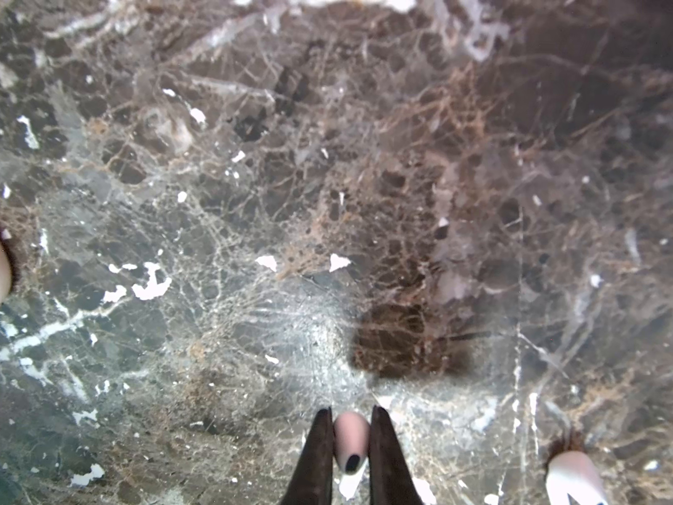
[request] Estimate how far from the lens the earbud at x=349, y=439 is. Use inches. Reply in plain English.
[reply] I'd estimate 3.3 inches.
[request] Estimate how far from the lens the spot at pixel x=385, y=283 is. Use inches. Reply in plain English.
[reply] I'd estimate 4.0 inches.
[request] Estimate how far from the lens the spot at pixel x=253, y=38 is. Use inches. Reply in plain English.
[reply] I'd estimate 3.7 inches.
